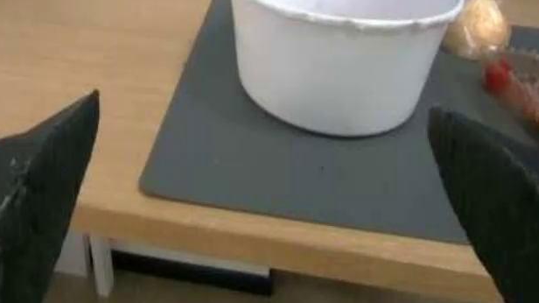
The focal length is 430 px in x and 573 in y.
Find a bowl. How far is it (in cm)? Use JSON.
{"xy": [344, 33], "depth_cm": 32.9}
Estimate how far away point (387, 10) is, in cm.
48.5
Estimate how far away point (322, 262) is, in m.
0.302
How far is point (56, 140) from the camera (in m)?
0.100
